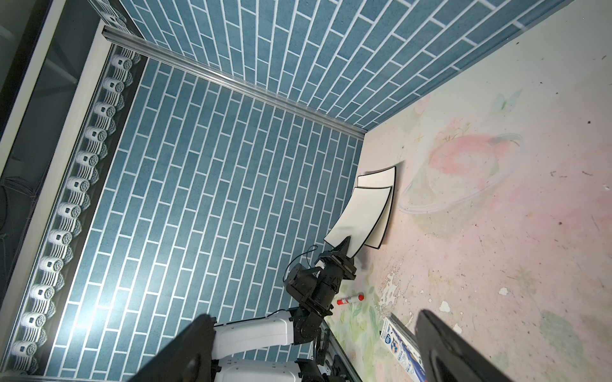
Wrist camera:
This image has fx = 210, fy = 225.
What is the distance between the camera and the spot at x=432, y=61, in cm? Close to 50.6 cm.
The spot at x=294, y=359 is how far from the camera, in cm? It's roughly 84.6 cm from the lens.
Depth reading at the spot at x=429, y=234, in cm? The spot at x=429, y=234 sits about 44.9 cm away.
The spot at x=454, y=48 or the spot at x=203, y=255, which one's closer? That's the spot at x=454, y=48.
Estimate the camera's range to the spot at x=162, y=110. Report lengths in cm. The depth is 74.7 cm.
distance from the spot at x=168, y=271 to the spot at x=294, y=359, in cm? About 56.4 cm apart.
Depth estimate for the spot at x=168, y=271, please. Report lengths in cm. That's 73.7 cm.
